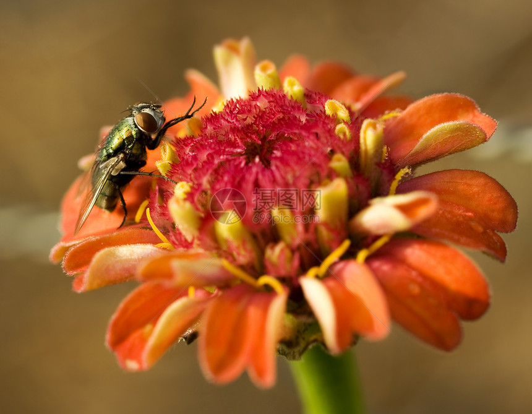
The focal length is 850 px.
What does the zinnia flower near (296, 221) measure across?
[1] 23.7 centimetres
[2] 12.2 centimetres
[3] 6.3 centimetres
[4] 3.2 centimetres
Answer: [4]
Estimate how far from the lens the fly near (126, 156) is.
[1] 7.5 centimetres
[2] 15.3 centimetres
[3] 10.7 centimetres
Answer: [1]
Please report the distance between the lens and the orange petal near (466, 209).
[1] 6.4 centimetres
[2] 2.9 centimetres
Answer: [1]
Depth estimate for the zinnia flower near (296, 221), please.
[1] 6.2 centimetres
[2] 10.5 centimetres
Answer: [1]
